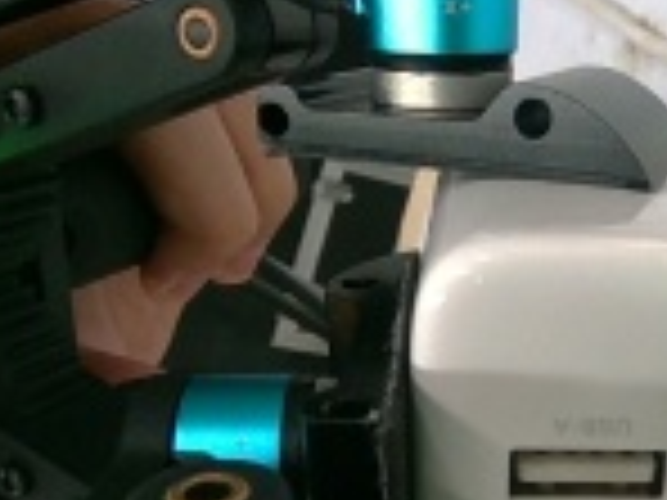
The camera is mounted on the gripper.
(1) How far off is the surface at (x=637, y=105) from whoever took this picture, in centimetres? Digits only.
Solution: 9.2
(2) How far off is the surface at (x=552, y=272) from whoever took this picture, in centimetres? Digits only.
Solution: 7.3
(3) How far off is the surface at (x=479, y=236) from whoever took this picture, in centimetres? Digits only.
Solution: 7.6
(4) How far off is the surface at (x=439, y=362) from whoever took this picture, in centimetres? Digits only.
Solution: 7.6
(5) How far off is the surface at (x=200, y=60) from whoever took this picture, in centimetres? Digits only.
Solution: 10.7
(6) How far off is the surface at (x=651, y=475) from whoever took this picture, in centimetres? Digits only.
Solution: 7.5
